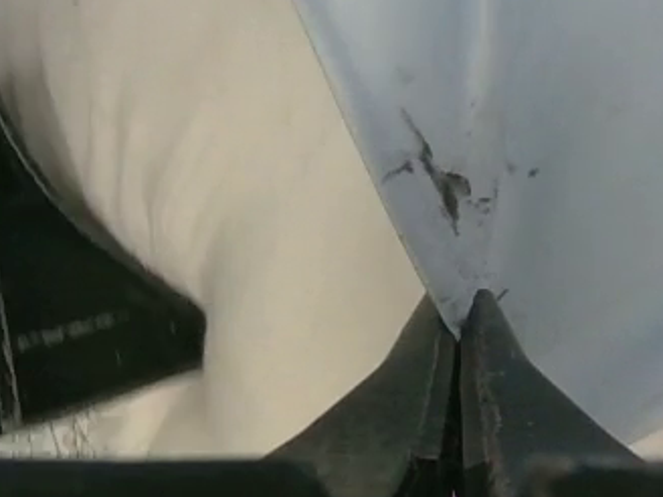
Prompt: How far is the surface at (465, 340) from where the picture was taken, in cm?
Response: 11.5 cm

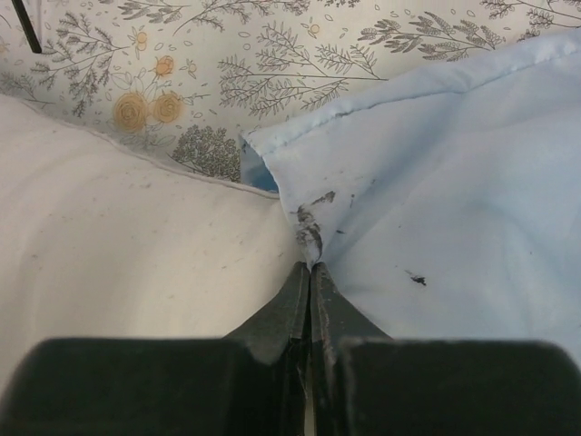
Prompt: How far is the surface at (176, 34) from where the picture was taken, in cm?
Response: 36.9 cm

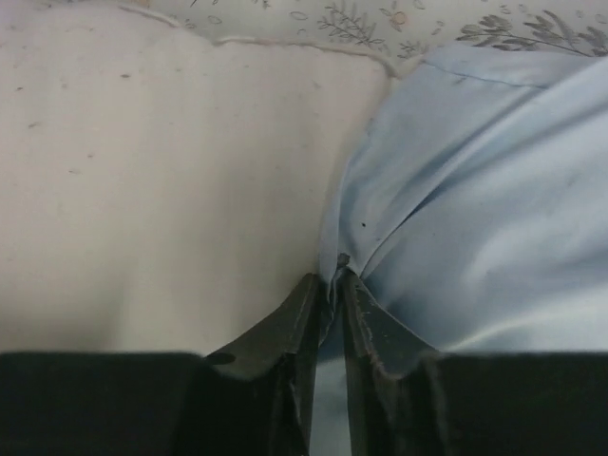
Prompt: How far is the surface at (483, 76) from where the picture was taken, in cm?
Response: 18.9 cm

